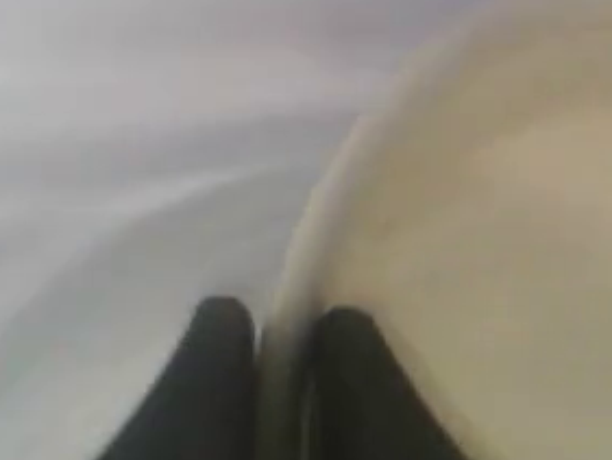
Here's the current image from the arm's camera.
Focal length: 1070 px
**How far does the point at (297, 456) sit from the point at (295, 417), in m? Return JSON.**
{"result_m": 0.003}

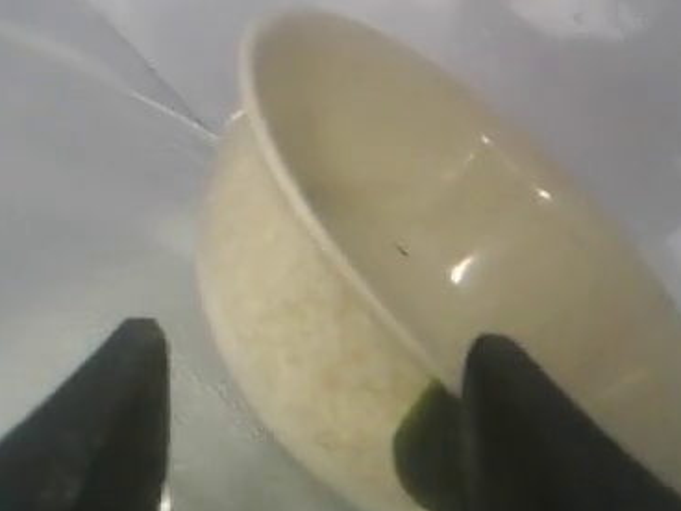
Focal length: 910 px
**How far does the point at (97, 363) sit from the point at (513, 374), in m? Return JSON.**
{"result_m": 0.046}

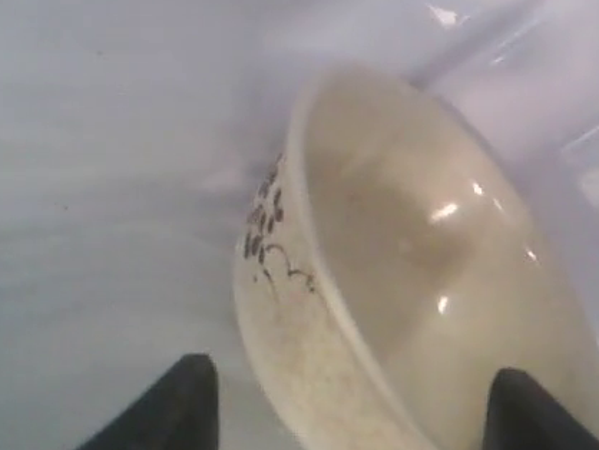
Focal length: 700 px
**How far does the point at (522, 66) sit from the point at (513, 7), in m? Return JSON.**
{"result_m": 0.021}

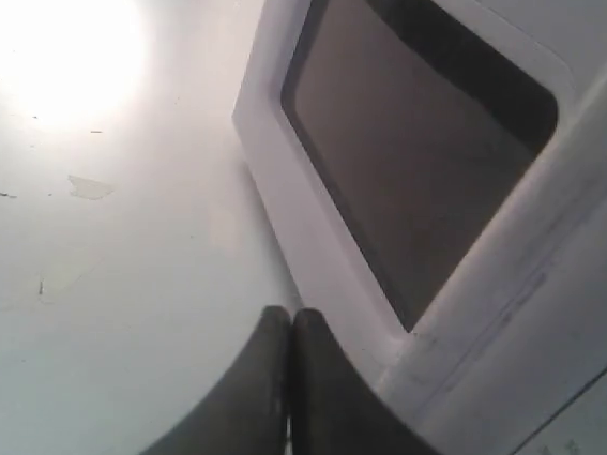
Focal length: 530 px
**How far does the point at (149, 410) sit from the point at (132, 149), in m? Return JSON.**
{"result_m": 0.225}

